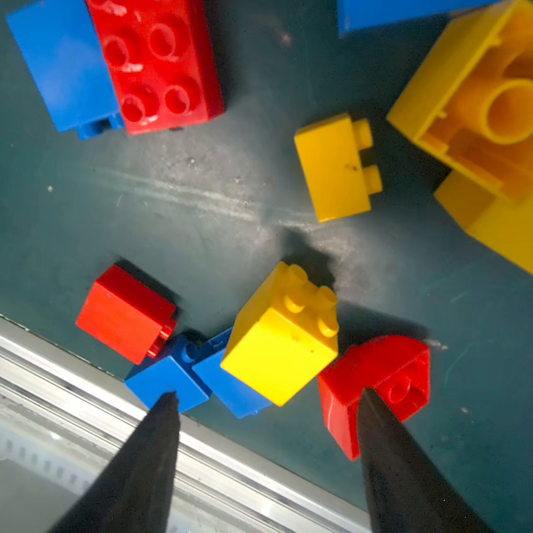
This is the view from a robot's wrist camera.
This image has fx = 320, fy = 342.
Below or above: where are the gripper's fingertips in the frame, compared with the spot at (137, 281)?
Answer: In the frame, the gripper's fingertips are below the spot at (137, 281).
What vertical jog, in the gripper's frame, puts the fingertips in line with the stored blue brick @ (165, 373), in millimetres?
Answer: It's 48 millimetres down.
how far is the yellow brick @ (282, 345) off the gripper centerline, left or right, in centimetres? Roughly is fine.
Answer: 1 centimetre right.
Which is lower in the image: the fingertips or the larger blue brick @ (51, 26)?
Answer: In the image, the fingertips appear lower than the larger blue brick @ (51, 26).
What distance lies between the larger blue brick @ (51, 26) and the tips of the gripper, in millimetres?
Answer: 137 millimetres.
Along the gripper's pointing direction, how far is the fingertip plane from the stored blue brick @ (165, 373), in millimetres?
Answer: 56 millimetres.
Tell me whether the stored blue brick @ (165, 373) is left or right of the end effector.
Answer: Left.
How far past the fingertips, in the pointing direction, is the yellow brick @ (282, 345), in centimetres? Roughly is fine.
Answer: 3 centimetres.
